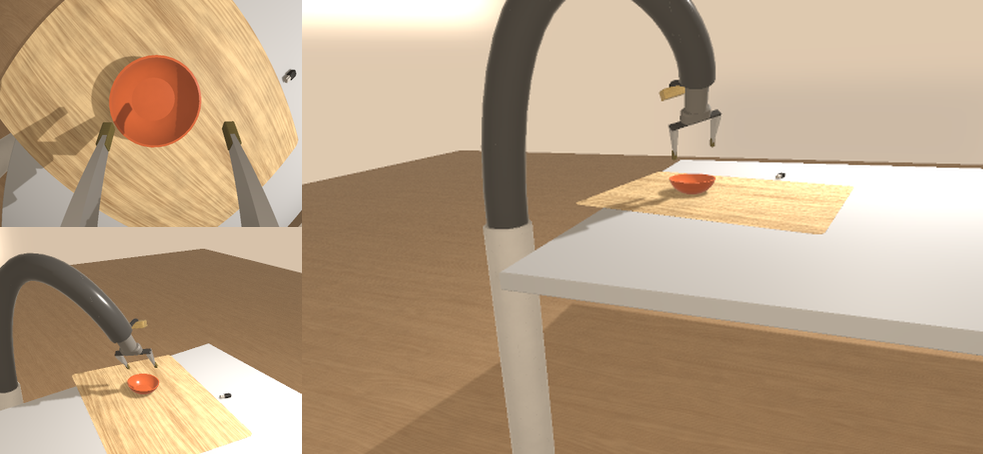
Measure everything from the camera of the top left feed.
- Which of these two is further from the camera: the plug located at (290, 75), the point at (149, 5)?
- the plug located at (290, 75)
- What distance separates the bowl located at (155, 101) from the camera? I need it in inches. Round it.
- 9 in
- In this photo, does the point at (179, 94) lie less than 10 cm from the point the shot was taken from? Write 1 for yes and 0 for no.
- 0
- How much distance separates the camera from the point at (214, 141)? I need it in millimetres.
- 259 mm
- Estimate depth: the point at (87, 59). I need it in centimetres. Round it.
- 21 cm
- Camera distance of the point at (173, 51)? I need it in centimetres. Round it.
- 22 cm
